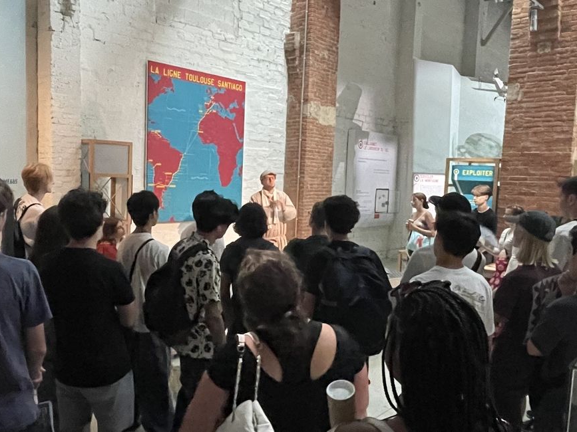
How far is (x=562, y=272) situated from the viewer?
237 centimetres

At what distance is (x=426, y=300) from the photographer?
39.7 inches

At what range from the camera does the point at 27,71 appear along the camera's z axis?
4.55 metres

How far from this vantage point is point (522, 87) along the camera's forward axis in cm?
563

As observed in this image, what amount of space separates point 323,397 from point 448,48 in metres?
10.3

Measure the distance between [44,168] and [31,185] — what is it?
0.14 meters

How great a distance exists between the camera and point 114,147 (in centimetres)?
489

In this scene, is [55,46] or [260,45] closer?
[55,46]

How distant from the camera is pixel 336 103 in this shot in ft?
27.7

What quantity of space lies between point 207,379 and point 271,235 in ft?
15.3

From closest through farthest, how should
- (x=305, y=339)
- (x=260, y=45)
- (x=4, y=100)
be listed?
(x=305, y=339), (x=4, y=100), (x=260, y=45)

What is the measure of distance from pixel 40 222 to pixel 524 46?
5.43 metres

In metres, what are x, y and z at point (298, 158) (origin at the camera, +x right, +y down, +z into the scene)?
(0.15, -0.83, 7.23)

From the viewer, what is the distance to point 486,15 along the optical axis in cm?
1051

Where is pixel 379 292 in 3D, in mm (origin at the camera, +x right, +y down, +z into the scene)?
(447, 376, 2461)

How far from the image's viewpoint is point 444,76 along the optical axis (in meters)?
9.70

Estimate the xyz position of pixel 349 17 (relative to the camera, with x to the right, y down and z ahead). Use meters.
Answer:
(1.06, -3.47, 8.71)

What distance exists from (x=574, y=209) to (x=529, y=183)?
2.43 meters

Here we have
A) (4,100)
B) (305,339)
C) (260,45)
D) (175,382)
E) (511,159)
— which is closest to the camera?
(305,339)

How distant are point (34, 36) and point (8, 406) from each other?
4006 millimetres

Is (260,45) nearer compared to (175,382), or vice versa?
(175,382)

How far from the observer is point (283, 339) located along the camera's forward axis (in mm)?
1234

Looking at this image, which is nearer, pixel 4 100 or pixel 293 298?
pixel 293 298
